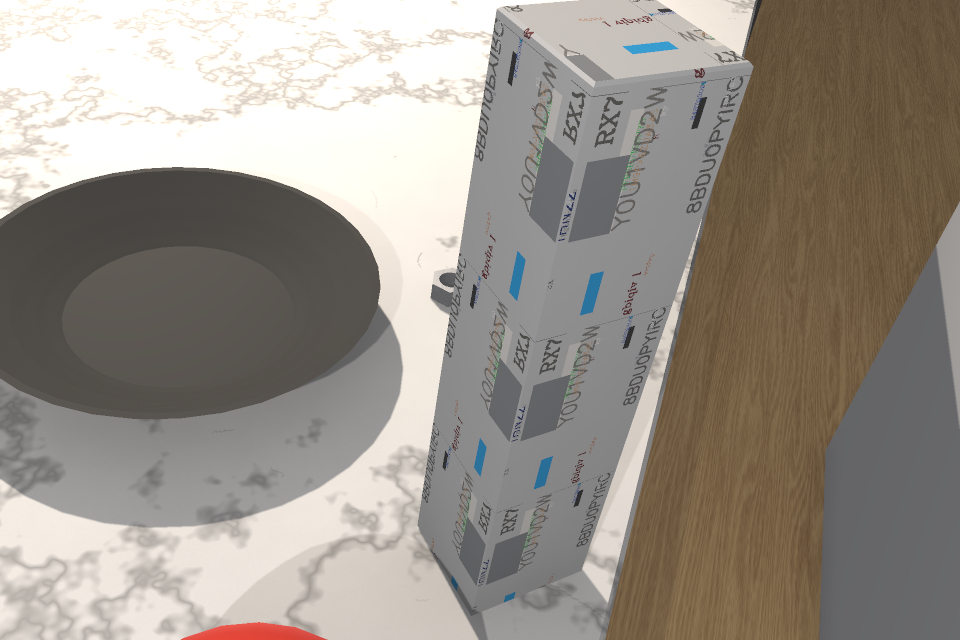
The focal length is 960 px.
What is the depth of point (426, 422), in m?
0.37
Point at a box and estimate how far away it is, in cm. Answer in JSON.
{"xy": [566, 276], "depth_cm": 22.0}
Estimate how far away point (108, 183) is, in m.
0.42
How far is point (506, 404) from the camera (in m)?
0.25
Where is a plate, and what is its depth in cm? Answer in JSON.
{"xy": [178, 292], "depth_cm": 39.9}
